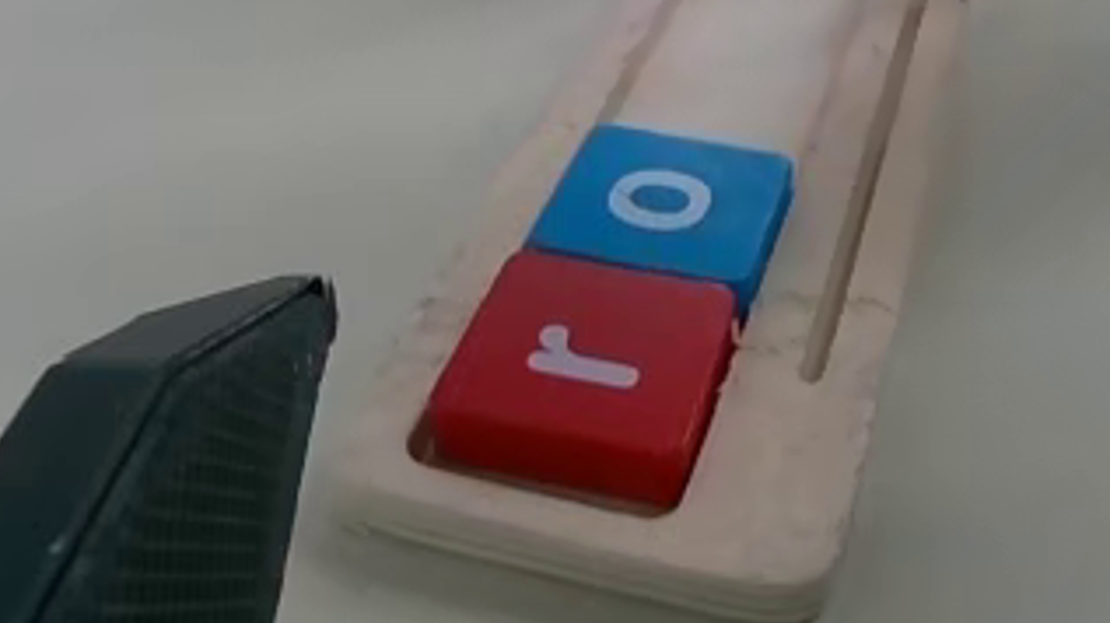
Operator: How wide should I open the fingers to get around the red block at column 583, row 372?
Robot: In reality, the red block at column 583, row 372 is 3.4 cm wide.
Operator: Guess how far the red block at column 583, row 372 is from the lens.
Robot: From the lens, the red block at column 583, row 372 is about 17.6 cm away.
